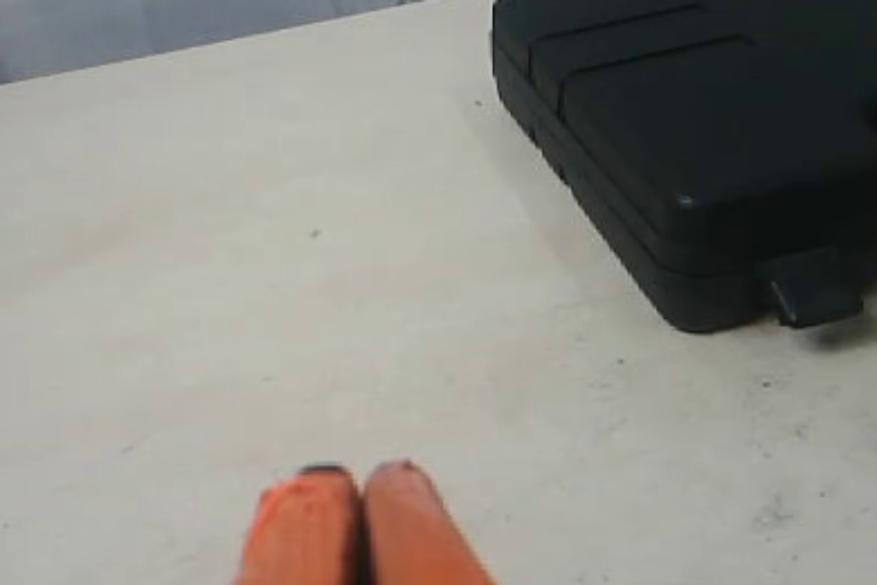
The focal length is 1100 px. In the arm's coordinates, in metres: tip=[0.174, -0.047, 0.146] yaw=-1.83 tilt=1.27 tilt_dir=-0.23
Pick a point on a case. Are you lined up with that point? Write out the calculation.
Case: at (803, 97)
Where the gripper would land if lowered straight down: below the image
Offset right in the image ~ 0.152 m
Offset up in the image ~ 0.279 m
Image right, in the arm's axes = (cos(yaw), sin(yaw)) = (cos(-1.83), sin(-1.83)) = (-0.256, -0.967)
Image up, in the arm's axes = (-sin(yaw), cos(yaw)) = (0.967, -0.256)
Move = offset right * image right + offset up * image up = 0.152 * (-0.256, -0.967) + 0.279 * (0.967, -0.256) = (0.231, -0.218) m
Goal = tip + move = (0.174, -0.047) + (0.231, -0.218) = (0.405, -0.265) m
Distance to move = sqrt(0.231**2 + (-0.218)**2) = 0.318 m
Lined up (within 0.02 m)? 0.318 >= 0.02, so no
